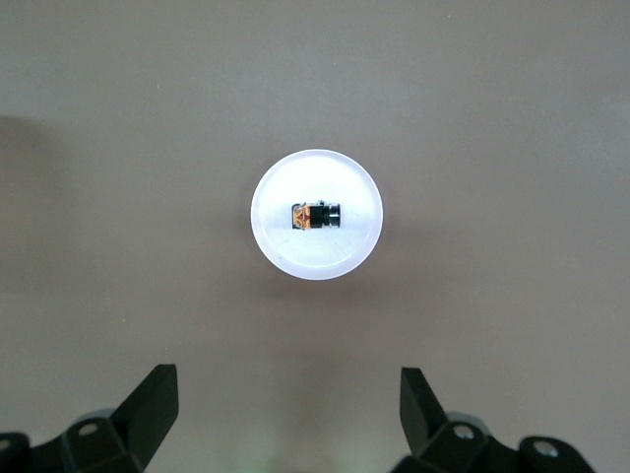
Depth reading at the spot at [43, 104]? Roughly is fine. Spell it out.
five hundred twenty-two millimetres
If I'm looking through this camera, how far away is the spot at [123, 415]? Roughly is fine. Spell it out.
one hundred fifteen millimetres
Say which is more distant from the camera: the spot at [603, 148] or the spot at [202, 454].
the spot at [202, 454]
